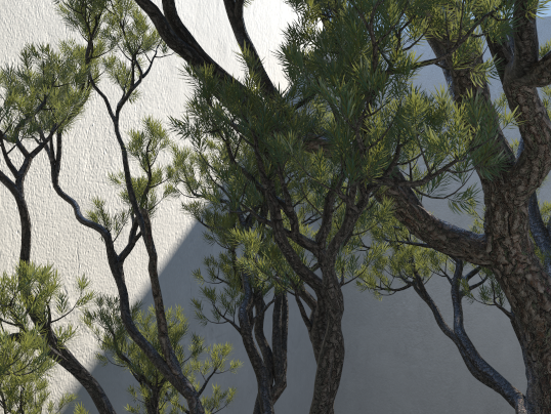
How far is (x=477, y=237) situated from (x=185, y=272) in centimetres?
208

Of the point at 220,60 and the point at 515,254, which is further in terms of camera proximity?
the point at 220,60

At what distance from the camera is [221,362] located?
289 centimetres

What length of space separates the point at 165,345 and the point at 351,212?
1023 mm

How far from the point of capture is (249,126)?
4.97 ft

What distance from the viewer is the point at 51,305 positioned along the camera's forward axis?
3096 millimetres

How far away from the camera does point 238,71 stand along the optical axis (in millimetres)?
4415

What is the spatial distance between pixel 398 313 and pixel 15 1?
9.25 ft

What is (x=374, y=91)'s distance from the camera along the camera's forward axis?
1.31 metres

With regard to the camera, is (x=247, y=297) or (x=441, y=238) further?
(x=247, y=297)

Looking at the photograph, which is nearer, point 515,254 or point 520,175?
point 520,175

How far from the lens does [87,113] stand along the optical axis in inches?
131

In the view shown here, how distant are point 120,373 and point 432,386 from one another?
83.4 inches

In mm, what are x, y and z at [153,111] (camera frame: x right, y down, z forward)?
(-489, -380, 3726)

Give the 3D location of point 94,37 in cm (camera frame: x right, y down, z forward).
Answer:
(-49, -46, 255)

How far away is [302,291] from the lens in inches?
70.6

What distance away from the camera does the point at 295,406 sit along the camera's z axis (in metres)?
4.86

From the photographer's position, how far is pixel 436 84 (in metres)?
5.10

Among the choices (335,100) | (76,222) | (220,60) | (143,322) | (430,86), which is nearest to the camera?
(335,100)

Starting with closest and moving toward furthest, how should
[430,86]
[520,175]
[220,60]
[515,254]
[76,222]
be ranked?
1. [520,175]
2. [515,254]
3. [76,222]
4. [220,60]
5. [430,86]

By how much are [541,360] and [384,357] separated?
3.17m

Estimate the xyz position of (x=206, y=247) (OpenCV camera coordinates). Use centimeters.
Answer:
(-31, 18, 406)

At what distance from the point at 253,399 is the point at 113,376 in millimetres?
1182
